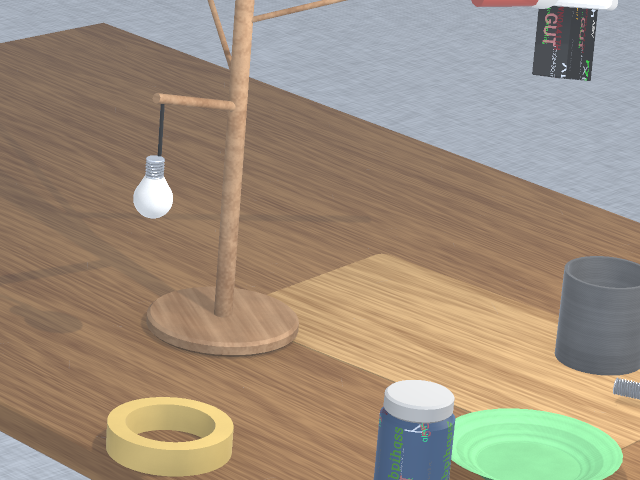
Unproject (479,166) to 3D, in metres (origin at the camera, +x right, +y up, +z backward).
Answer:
(0.177, 0.082, -3.097)

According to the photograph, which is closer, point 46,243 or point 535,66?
point 46,243

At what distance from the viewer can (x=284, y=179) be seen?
3.007 meters

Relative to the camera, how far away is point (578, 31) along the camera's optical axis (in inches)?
122.23

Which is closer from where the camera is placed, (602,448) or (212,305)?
(602,448)

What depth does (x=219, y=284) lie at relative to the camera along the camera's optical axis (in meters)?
2.578

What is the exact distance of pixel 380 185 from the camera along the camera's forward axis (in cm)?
301.2

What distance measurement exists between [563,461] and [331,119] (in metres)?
0.924

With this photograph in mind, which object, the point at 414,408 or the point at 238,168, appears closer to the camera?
the point at 414,408

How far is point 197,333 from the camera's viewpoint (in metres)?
2.547

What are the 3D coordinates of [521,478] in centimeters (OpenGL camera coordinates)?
(16.9, -20.0, -233.3)

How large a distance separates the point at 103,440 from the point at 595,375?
0.486 m

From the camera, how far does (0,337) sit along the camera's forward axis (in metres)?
2.542

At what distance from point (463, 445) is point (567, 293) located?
0.253m

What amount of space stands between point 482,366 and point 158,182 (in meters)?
0.352

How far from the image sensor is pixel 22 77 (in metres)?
3.272

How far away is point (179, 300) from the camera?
8.591ft
